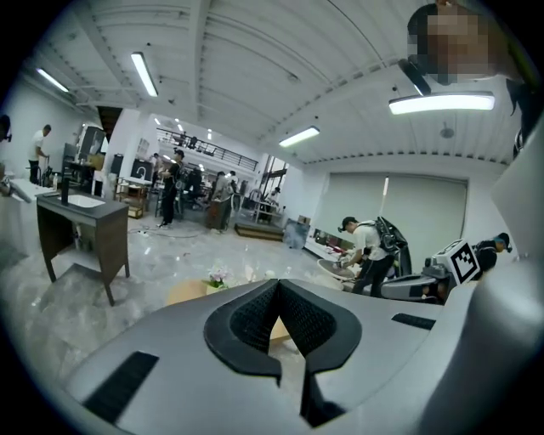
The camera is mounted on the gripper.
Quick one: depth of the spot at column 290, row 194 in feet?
Estimated at 15.7 ft.
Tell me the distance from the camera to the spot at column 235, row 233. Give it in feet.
The depth is 11.3 ft.
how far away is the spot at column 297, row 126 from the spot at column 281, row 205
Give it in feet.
It's about 10.0 ft.
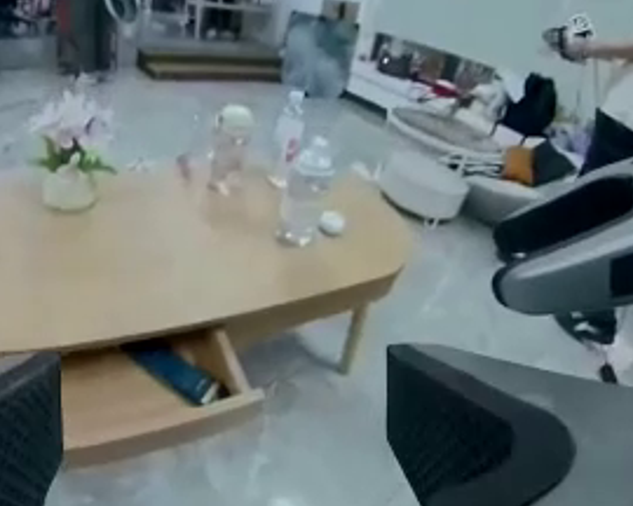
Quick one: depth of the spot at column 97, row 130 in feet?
Estimated at 1.7 ft.
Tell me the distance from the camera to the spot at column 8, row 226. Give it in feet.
The depth is 1.6 ft.
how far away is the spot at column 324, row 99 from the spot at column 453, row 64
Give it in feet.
It's about 4.0 ft.
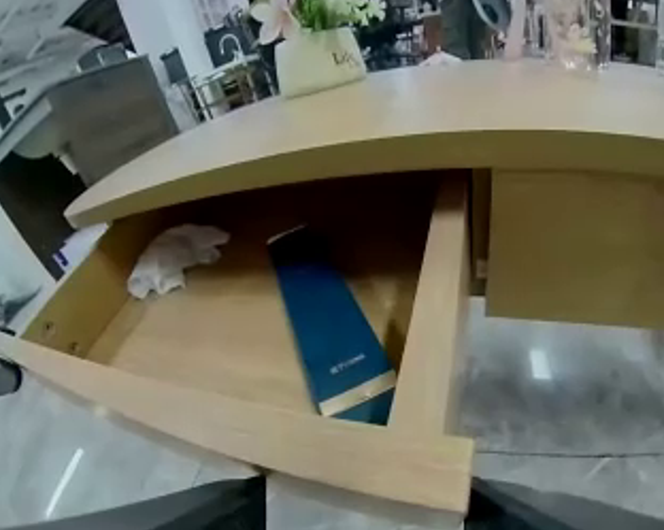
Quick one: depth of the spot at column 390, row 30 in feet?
Estimated at 10.6 ft.
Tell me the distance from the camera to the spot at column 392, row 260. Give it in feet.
The depth is 0.7 ft.
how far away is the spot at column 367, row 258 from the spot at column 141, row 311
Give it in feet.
It's about 0.7 ft.
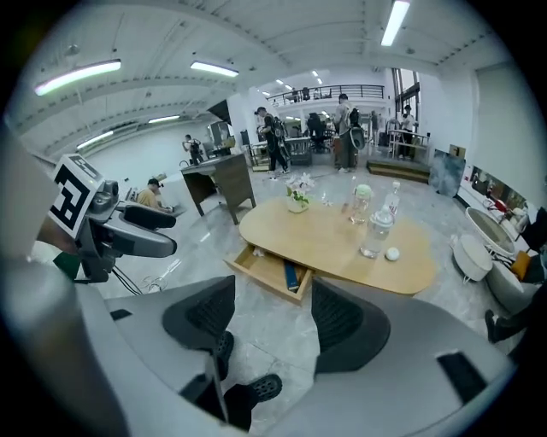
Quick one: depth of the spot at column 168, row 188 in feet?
Estimated at 7.2 ft.
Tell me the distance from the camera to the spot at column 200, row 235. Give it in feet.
The depth is 4.8 ft.
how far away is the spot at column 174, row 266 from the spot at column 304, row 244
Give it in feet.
It's about 4.3 ft.
